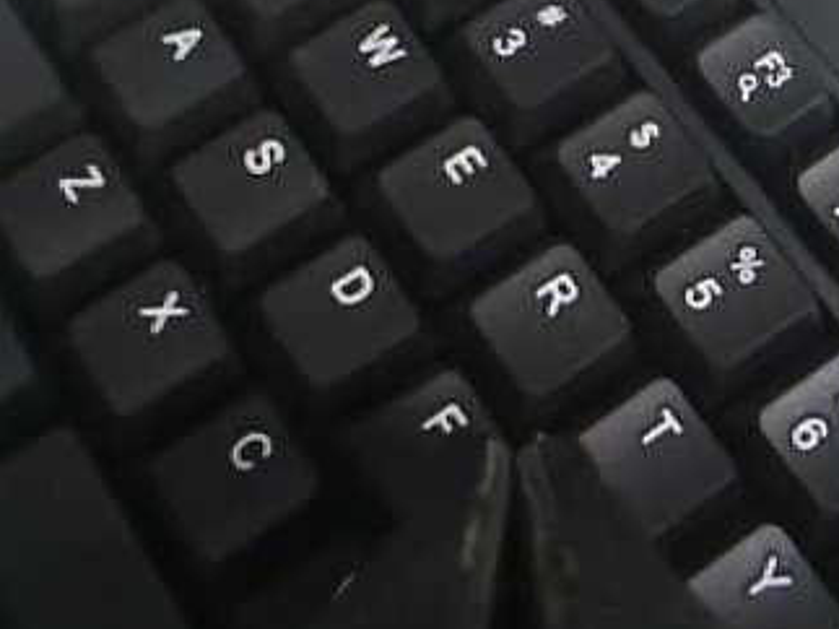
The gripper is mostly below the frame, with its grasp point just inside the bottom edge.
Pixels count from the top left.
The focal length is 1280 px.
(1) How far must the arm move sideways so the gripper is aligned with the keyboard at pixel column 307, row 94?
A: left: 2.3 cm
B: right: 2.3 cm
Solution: A
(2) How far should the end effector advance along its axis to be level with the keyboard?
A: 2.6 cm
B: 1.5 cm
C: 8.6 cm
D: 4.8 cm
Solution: D
